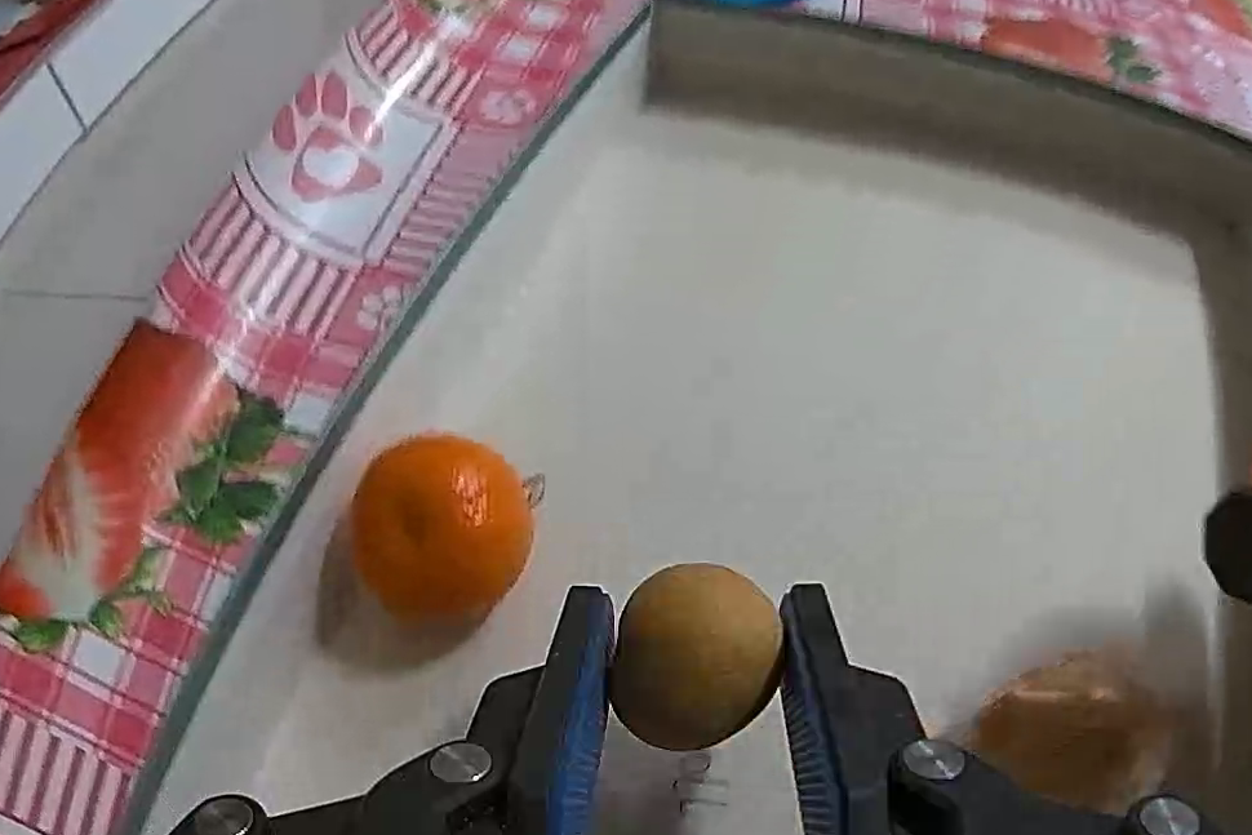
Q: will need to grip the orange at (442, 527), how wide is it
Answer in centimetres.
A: Probably around 3.5 centimetres.
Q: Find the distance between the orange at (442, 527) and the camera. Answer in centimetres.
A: Somewhere near 13.1 centimetres.
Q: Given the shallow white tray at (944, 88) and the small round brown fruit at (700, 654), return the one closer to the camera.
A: I'd say the small round brown fruit.
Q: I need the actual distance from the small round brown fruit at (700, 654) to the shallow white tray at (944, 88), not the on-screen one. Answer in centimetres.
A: 18.8 centimetres or so.
